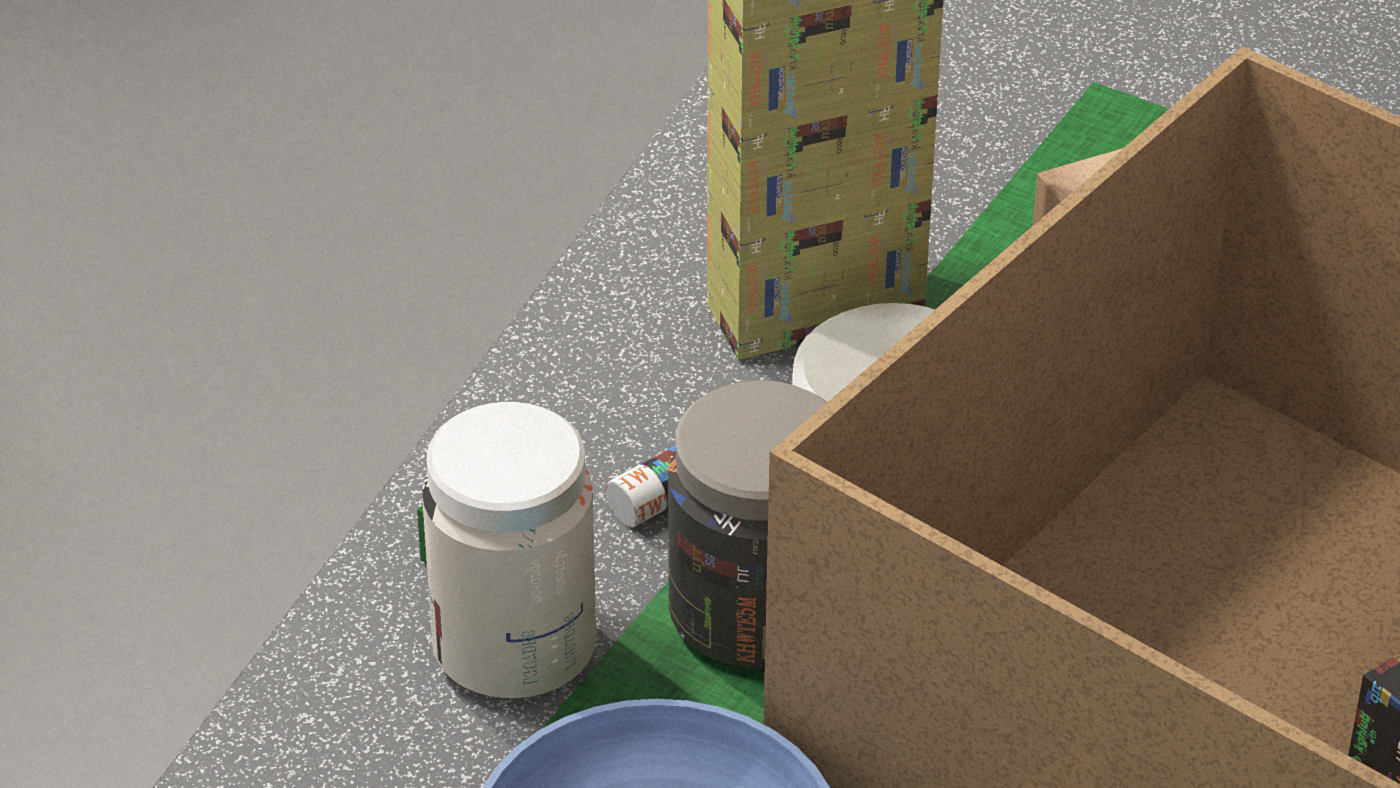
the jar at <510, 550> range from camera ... 1.31 m
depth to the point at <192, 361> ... 2.45 m
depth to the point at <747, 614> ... 1.35 m
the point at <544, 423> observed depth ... 1.33 m
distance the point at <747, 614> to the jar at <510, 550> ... 0.10 m
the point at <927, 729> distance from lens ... 1.25 m
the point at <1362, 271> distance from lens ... 1.41 m
